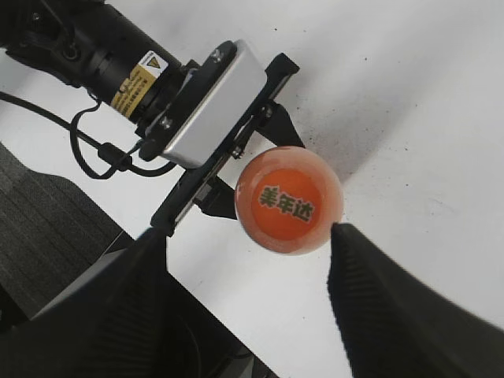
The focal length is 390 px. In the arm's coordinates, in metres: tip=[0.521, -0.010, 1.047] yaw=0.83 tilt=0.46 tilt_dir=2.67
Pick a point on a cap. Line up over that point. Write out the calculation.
Cap: at (290, 199)
Where the gripper would land: (259, 238)
Offset right in the image ≈ 0.013 m
Offset up in the image ≈ 0.016 m
Image right, in the arm's axes = (cos(yaw), sin(yaw)) = (cos(0.83), sin(0.83)) = (0.675, 0.738)
Image up, in the arm's axes = (-sin(yaw), cos(yaw)) = (-0.738, 0.675)
Move = offset right × image right + offset up × image up = 0.013 × (0.675, 0.738) + 0.016 × (-0.738, 0.675) = (-0.003, 0.020) m
New position = tip + move = (0.521, -0.010) + (-0.003, 0.020) = (0.518, 0.010) m
Distance to move = √((-0.003)² + 0.020²) = 0.02022 m
Lined up before moving (within 0.02 m)? 0.02022 ≥ 0.02, so no
